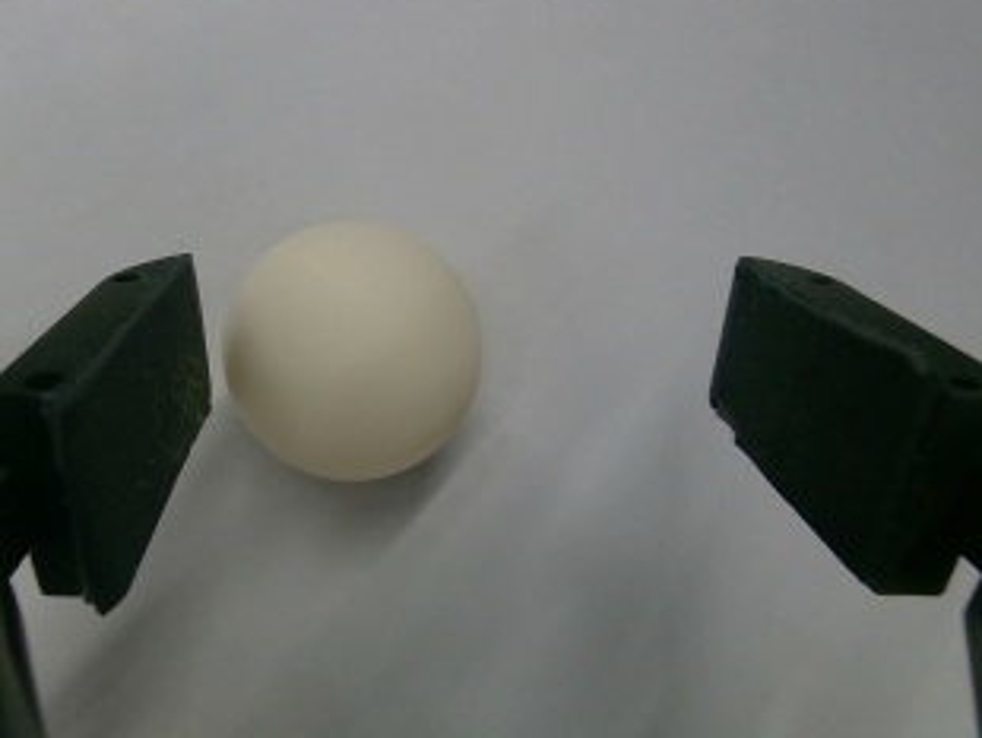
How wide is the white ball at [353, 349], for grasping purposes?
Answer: Approx. 1.4 in
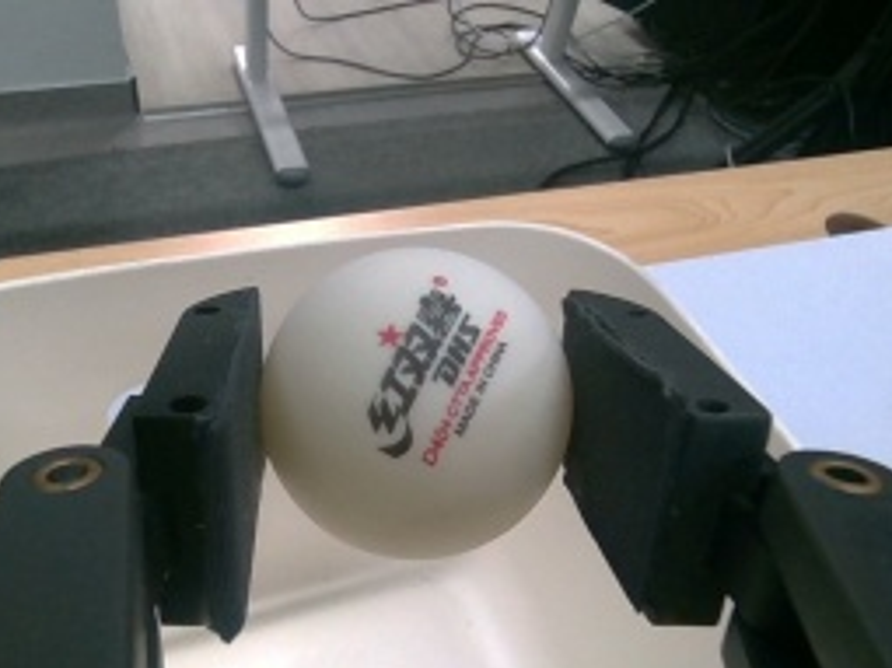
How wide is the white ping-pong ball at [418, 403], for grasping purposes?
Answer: Approx. 1.7 in
